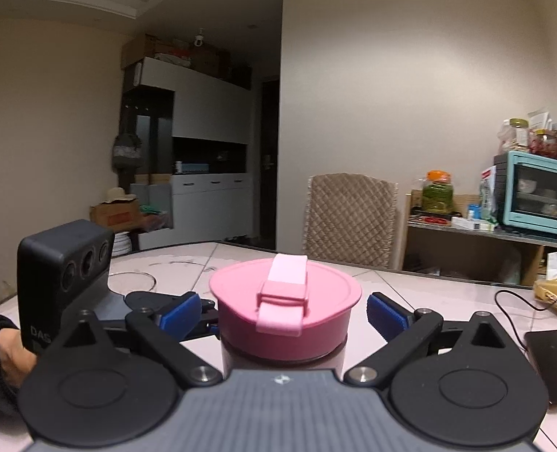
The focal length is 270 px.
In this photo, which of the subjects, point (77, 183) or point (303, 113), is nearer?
point (303, 113)

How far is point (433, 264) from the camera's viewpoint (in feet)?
3.531

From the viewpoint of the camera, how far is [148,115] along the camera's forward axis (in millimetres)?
2233

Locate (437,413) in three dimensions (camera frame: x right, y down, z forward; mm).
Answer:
(29, 34, 34)

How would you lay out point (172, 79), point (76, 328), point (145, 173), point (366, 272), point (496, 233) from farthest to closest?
point (145, 173), point (172, 79), point (496, 233), point (366, 272), point (76, 328)

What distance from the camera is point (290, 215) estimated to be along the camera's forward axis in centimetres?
153.1

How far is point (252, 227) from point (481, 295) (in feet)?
10.078

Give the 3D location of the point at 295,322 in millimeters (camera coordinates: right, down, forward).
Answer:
(7, 41, 111)

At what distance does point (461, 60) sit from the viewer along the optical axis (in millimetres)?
922

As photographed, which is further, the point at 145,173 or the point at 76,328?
the point at 145,173

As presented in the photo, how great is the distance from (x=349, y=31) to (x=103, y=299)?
1.591 meters

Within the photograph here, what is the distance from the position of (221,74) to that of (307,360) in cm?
304.4

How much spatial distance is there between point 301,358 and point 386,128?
4.280ft

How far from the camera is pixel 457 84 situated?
3.179 ft

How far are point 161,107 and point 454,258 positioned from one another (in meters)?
2.567

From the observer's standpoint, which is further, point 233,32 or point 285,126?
point 233,32

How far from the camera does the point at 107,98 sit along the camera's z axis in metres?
1.842

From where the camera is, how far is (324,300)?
0.142m

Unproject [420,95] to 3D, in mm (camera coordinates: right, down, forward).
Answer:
(683, -639, 1078)

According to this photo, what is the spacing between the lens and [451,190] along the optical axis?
97.4cm

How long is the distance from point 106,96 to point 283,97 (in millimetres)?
1631

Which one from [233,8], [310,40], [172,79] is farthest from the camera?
[172,79]

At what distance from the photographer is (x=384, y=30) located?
107.9cm
